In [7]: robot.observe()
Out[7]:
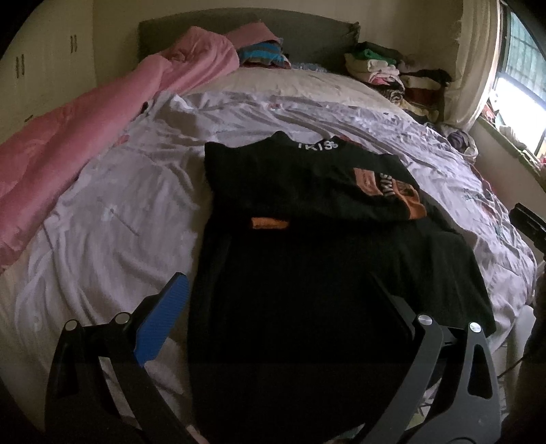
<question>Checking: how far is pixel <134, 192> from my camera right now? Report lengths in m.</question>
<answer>0.276 m</answer>
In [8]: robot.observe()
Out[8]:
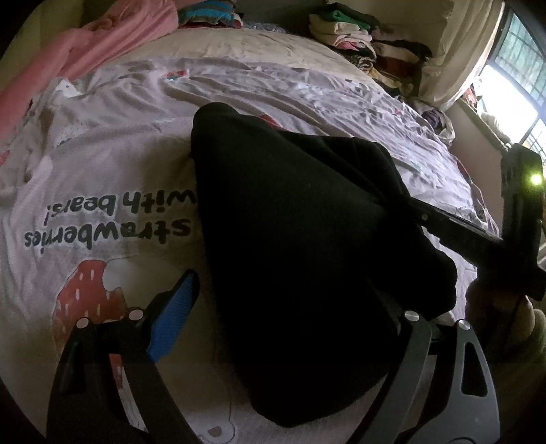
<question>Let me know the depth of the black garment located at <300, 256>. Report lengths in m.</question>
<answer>0.106 m</answer>
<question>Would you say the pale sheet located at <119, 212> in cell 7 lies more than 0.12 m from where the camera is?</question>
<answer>Yep</answer>
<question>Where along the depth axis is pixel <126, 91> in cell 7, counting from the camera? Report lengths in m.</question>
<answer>0.421 m</answer>
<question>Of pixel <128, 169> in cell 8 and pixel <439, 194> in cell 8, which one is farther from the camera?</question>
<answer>Pixel <439, 194> in cell 8</answer>
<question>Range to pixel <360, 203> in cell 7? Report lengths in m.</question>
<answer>0.278 m</answer>
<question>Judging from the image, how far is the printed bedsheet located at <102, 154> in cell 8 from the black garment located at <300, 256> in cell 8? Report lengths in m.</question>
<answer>0.230 m</answer>
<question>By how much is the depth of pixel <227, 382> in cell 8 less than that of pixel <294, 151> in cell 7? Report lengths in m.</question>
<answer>0.252 m</answer>
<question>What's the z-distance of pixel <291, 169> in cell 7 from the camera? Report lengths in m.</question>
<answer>0.315 m</answer>
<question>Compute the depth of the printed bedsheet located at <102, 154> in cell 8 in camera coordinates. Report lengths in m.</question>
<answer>0.169 m</answer>
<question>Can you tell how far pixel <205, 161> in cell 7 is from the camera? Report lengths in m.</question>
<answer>0.296 m</answer>
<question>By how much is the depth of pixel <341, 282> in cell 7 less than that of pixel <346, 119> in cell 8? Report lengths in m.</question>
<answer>0.137 m</answer>
